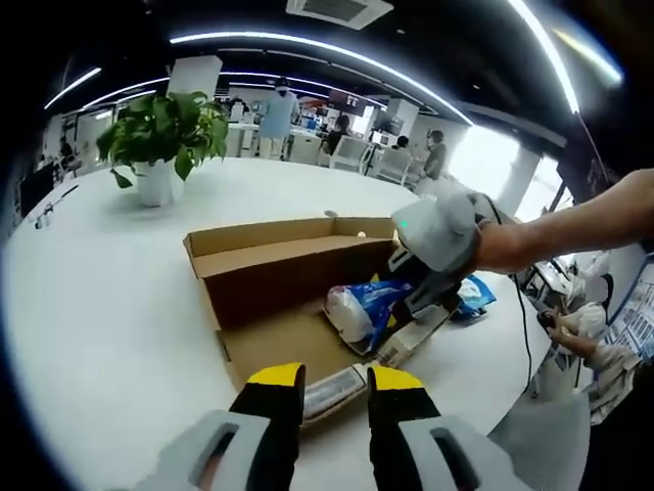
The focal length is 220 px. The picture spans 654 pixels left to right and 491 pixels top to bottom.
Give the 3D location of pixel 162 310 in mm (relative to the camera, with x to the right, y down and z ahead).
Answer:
(-233, 59, 215)

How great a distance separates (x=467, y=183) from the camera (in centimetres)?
387.0

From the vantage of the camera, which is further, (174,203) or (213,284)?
(174,203)

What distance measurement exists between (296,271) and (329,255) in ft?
0.16

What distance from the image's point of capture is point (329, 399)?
0.585ft

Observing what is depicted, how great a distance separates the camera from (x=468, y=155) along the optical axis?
12.283 feet

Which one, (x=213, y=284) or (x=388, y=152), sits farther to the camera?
(x=388, y=152)

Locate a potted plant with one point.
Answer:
(165, 128)

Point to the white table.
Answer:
(101,308)

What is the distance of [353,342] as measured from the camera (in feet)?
0.83

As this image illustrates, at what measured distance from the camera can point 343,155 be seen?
247.4cm

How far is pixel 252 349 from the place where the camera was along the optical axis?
8.78 inches

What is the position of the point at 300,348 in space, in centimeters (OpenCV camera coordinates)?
(-4.3, 9.8, 24.4)

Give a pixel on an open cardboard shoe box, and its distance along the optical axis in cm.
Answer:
(267, 274), 22.7 cm

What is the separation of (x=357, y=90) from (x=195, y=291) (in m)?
6.72

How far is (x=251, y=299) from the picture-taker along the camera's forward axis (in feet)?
0.76

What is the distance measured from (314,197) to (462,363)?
586mm

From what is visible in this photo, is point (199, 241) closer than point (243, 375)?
No

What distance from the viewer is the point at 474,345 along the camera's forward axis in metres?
0.33

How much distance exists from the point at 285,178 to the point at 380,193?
424mm
